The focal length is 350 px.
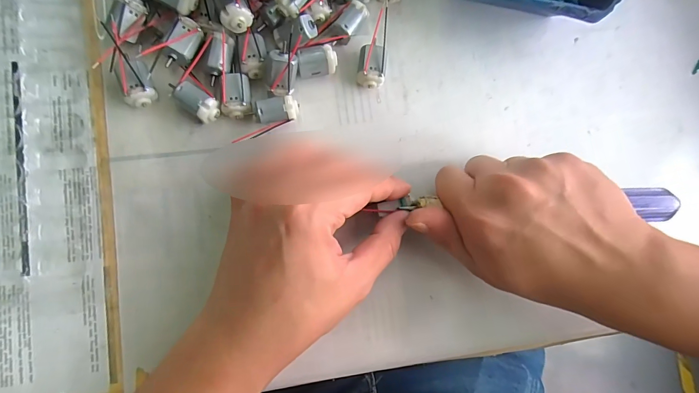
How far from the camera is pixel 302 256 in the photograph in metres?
0.171

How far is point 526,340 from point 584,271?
0.091m

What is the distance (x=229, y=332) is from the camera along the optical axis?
17.7 centimetres

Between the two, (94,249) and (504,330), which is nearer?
(94,249)

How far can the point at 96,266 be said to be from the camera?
223mm

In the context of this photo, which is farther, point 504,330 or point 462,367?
point 462,367

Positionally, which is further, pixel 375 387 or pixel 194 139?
pixel 375 387

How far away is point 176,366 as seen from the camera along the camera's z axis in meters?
0.186

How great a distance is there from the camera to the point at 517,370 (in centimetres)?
38.9

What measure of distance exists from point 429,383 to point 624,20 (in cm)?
37.7

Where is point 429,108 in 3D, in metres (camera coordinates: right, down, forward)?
(0.059, -0.065, 0.261)

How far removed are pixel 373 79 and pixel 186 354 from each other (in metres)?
0.202

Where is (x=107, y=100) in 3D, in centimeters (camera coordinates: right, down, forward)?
(-16.0, -6.3, 23.3)

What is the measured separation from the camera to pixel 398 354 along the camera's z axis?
241 mm

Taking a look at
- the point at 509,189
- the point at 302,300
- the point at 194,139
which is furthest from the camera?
the point at 194,139

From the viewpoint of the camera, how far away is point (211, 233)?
0.232 meters

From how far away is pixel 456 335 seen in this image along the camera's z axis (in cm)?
24.7

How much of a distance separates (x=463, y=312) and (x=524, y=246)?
0.256 feet

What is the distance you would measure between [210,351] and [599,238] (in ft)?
0.690

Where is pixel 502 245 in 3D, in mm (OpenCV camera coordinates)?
(85, 28, 196)

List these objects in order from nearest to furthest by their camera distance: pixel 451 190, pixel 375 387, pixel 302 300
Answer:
pixel 302 300 → pixel 451 190 → pixel 375 387

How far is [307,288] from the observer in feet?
0.568
